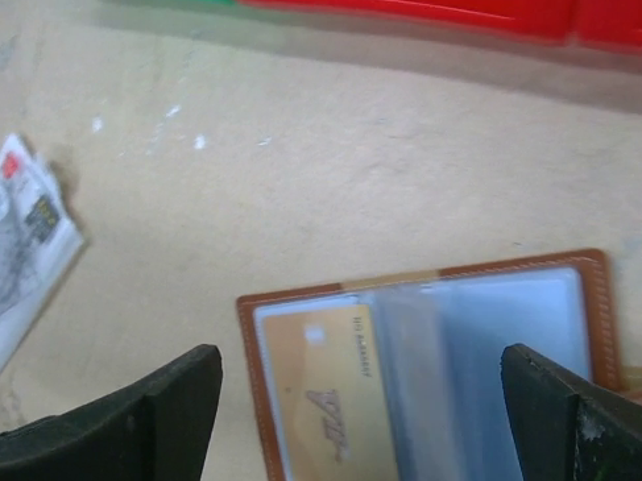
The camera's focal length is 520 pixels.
Measured from the gripper's fingertips, the farther of the white card at [7, 261] and the brown card holder at [600, 320] is the white card.
Vertical direction in the photo, the gold credit card at [327, 406] to the white card at [7, 261]: up.
The sideways direction that takes the gripper toward the gold credit card at [327, 406] is left.
